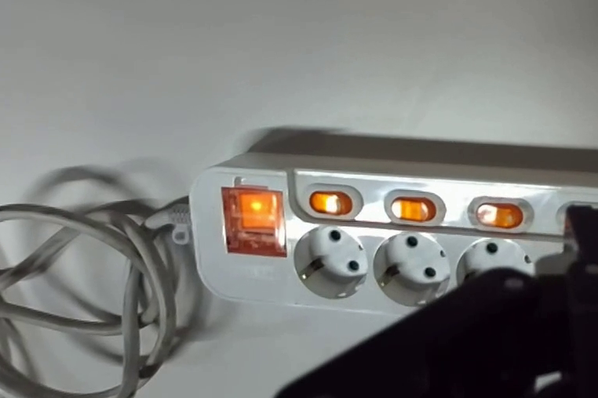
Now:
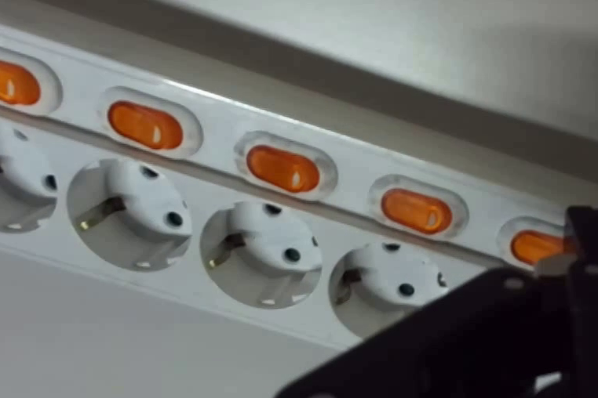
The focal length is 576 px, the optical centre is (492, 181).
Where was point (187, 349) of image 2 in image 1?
hidden
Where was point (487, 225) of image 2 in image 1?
out of view
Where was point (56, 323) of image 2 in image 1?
hidden
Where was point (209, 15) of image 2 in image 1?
[426, 138]
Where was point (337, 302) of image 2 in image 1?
hidden
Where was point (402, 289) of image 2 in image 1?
hidden
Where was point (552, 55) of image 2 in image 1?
out of view
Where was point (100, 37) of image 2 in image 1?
[373, 165]
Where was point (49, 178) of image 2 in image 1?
[349, 262]
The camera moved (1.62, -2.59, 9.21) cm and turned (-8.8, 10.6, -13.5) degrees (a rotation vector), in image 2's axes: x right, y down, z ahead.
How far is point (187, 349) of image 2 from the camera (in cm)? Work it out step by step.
Same point in image 1: hidden, so can't triangulate
Estimated depth ≈ 24.4 cm
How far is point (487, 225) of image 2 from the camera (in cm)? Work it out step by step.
Same point in image 1: out of view, so can't triangulate
Estimated depth ≈ 16.9 cm
